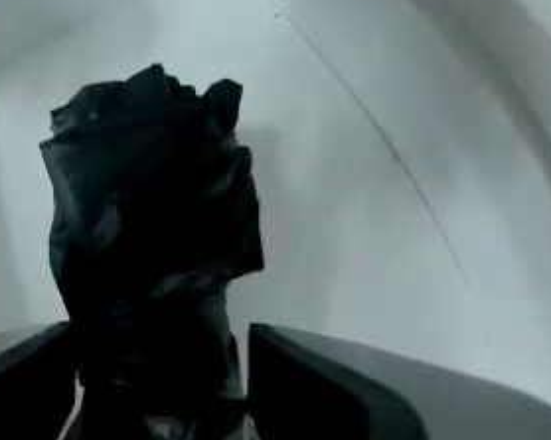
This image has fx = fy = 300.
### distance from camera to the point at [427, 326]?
~17.0 cm

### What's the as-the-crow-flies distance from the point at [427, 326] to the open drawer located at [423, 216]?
~6.1 cm

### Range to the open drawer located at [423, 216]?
~18.2 cm

